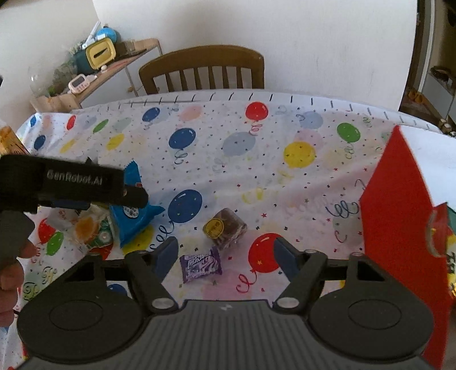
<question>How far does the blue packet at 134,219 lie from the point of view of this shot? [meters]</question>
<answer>about 0.21 m</answer>
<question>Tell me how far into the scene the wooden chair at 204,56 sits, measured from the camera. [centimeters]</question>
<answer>about 60 cm</answer>
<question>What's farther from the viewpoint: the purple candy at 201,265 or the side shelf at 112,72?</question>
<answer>the side shelf</answer>
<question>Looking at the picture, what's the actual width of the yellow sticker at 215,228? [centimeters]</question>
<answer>about 2 cm</answer>
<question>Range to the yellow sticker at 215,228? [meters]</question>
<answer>about 0.19 m</answer>
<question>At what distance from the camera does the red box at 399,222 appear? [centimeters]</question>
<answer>about 12 cm</answer>
